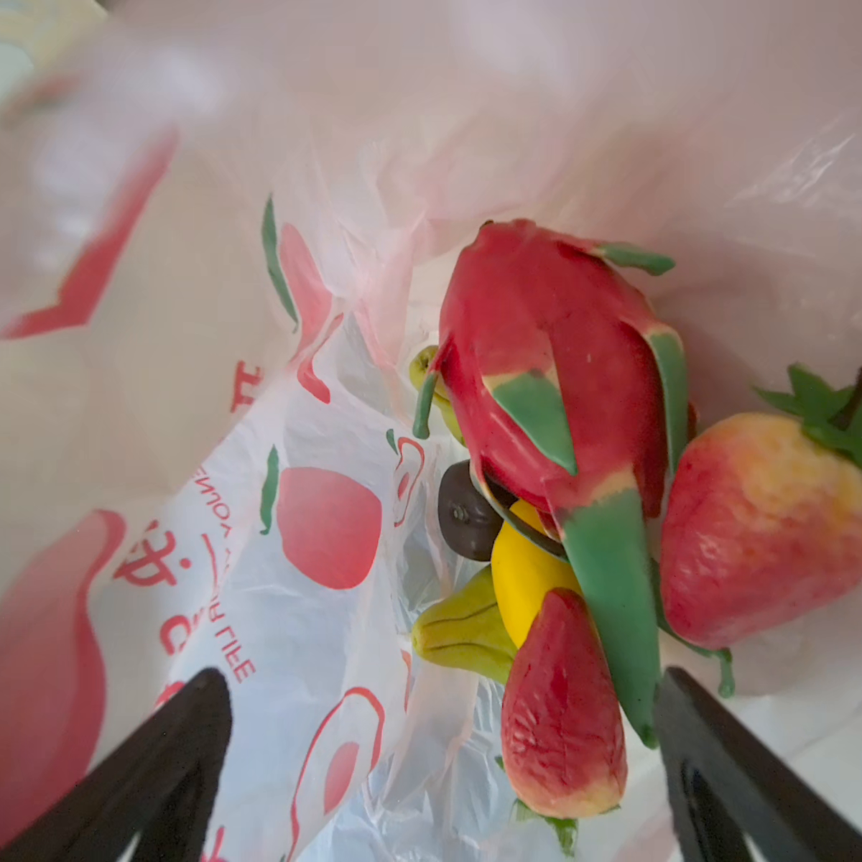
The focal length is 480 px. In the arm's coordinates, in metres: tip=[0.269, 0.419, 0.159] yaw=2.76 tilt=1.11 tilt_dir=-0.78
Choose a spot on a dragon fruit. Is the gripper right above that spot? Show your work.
Dragon fruit: pixel (549, 358)
Going straight down, the gripper lands at: (721, 586)
Offset right in the image ≈ -0.050 m
Offset up in the image ≈ 0.062 m
Image right, in the arm's axes = (cos(yaw), sin(yaw)) = (cos(2.76), sin(2.76)) = (-0.928, 0.372)
Image up, in the arm's axes = (-sin(yaw), cos(yaw)) = (-0.372, -0.928)
Move = offset right × image right + offset up × image up = -0.050 × (-0.928, 0.372) + 0.062 × (-0.372, -0.928) = (0.023, -0.076) m
Goal = tip + move = (0.269, 0.419) + (0.023, -0.076) = (0.292, 0.343) m
Length of the move = √(0.023² + (-0.076)²) = 0.079 m
Lined up (within 0.02 m)? 0.079 ≥ 0.02, so no
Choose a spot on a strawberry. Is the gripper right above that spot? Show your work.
Strawberry: pixel (781, 523)
Going straight down, the gripper lands at: (721, 586)
Offset right in the image ≈ 0.013 m
Offset up in the image ≈ 0.021 m
Image right, in the arm's axes = (cos(yaw), sin(yaw)) = (cos(2.76), sin(2.76)) = (-0.928, 0.372)
Image up, in the arm's axes = (-sin(yaw), cos(yaw)) = (-0.372, -0.928)
Move = offset right × image right + offset up × image up = 0.013 × (-0.928, 0.372) + 0.021 × (-0.372, -0.928) = (-0.020, -0.015) m
Goal = tip + move = (0.269, 0.419) + (-0.020, -0.015) = (0.249, 0.404) m
Length of the move = √((-0.020)² + (-0.015)²) = 0.025 m
Lined up (within 0.02 m)? 0.025 ≥ 0.02, so no
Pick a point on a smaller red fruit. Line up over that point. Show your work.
Smaller red fruit: pixel (563, 717)
Going straight down, the gripper lands at: (721, 586)
Offset right in the image ≈ -0.037 m
Offset up in the image ≈ -0.054 m
Image right, in the arm's axes = (cos(yaw), sin(yaw)) = (cos(2.76), sin(2.76)) = (-0.928, 0.372)
Image up, in the arm's axes = (-sin(yaw), cos(yaw)) = (-0.372, -0.928)
Move = offset right × image right + offset up × image up = -0.037 × (-0.928, 0.372) + (-0.054) × (-0.372, -0.928) = (0.054, 0.036) m
Goal = tip + move = (0.269, 0.419) + (0.054, 0.036) = (0.323, 0.455) m
Length of the move = √(0.054² + 0.036²) = 0.065 m
Lined up already (within 0.02 m)? 0.065 ≥ 0.02, so no
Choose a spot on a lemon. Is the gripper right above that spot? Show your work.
Lemon: pixel (526, 579)
Going straight down, the gripper lands at: (721, 586)
Offset right in the image ≈ -0.093 m
Offset up in the image ≈ -0.034 m
Image right, in the arm's axes = (cos(yaw), sin(yaw)) = (cos(2.76), sin(2.76)) = (-0.928, 0.372)
Image up, in the arm's axes = (-sin(yaw), cos(yaw)) = (-0.372, -0.928)
Move = offset right × image right + offset up × image up = -0.093 × (-0.928, 0.372) + (-0.034) × (-0.372, -0.928) = (0.099, -0.003) m
Goal = tip + move = (0.269, 0.419) + (0.099, -0.003) = (0.368, 0.416) m
Length of the move = √(0.099² + (-0.003)²) = 0.099 m
Lined up (within 0.02 m)? 0.099 ≥ 0.02, so no
